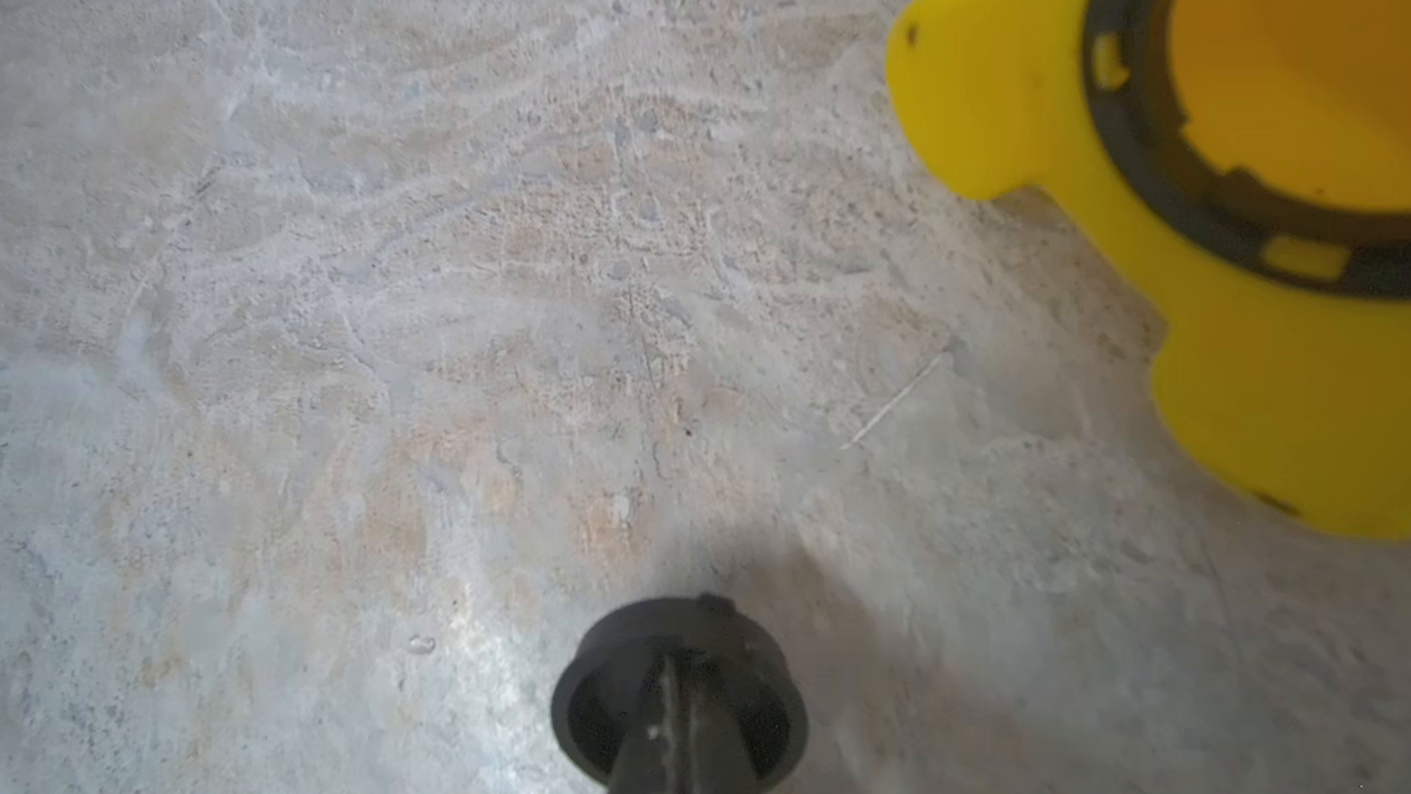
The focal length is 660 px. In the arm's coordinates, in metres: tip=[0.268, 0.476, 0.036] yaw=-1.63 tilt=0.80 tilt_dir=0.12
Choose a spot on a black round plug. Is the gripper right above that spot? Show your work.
Black round plug: pixel (601, 711)
Spot straight below the gripper: (699, 670)
Gap right in the picture ≈ -0.012 m
Gap up in the picture ≈ -0.002 m
Picture right, in the arm's axes = (cos(yaw), sin(yaw)) = (cos(-1.63), sin(-1.63)) = (-0.059, -0.998)
Picture up, in the arm's axes = (-sin(yaw), cos(yaw)) = (0.998, -0.059)
Move = gap right * picture right + gap up * picture up = -0.012 * (-0.059, -0.998) + (-0.002) * (0.998, -0.059) = (-0.001, 0.012) m
Target = tip + move = (0.268, 0.476) + (-0.001, 0.012) = (0.267, 0.488) m
Length of the move = sqrt((-0.001)^2 + 0.012^2) = 0.012 m
Lined up (within 0.02 m)? 0.012 < 0.02, so yes
